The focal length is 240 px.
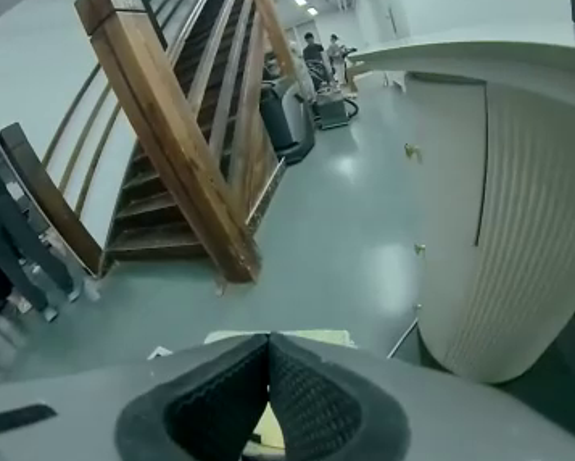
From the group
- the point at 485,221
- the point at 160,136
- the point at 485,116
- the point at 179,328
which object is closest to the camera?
the point at 485,116

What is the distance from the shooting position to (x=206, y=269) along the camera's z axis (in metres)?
1.27

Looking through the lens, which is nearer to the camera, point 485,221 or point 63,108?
point 485,221

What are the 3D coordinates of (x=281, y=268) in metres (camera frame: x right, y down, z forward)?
(-0.029, 0.173, 1.109)

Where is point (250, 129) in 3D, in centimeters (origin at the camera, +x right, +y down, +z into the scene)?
(-23.4, -64.6, 148.2)

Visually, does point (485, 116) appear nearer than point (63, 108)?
Yes

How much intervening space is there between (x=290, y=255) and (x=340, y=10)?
17.540 feet

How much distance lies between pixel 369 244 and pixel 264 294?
501 mm

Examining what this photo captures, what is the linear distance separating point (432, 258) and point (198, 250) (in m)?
1.11

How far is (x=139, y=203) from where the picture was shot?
1.70 metres

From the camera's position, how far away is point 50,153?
1.28 meters

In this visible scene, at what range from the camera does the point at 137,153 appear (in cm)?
187.5

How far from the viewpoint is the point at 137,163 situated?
182.5 cm

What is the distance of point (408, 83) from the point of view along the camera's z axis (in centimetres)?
31.7

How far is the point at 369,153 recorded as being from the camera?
5.756ft

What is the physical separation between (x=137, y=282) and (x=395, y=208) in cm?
154.7

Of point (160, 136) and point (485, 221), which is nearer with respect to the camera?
point (485, 221)

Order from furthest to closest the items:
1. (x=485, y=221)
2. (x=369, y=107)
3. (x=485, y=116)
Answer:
(x=369, y=107), (x=485, y=221), (x=485, y=116)

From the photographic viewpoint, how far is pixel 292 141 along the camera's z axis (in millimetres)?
1892

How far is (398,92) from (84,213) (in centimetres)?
392.1

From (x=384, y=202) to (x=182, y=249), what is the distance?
3.677ft

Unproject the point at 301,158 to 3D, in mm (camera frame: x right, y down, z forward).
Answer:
(126, -605, 2015)

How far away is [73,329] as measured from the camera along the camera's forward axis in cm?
117.7
